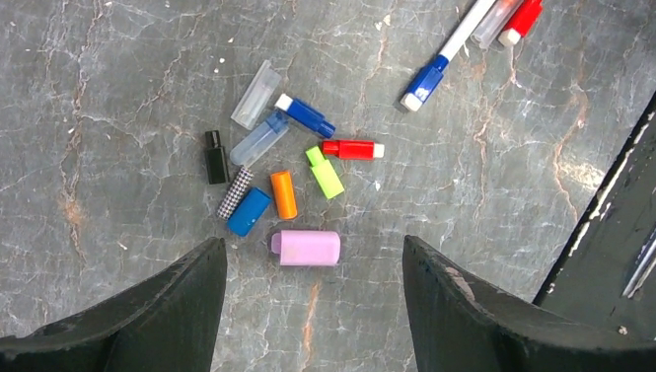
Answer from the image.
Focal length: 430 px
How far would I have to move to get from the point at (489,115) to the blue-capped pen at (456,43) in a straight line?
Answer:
around 58 millimeters
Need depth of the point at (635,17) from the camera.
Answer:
around 314 millimeters
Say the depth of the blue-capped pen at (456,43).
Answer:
around 284 millimeters
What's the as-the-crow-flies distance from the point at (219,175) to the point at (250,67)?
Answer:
around 71 millimeters
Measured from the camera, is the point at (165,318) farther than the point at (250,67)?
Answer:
no
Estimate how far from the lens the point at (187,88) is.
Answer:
around 266 millimeters
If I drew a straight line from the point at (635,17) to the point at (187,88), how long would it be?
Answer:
around 321 millimeters
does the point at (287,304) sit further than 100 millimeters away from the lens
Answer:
yes
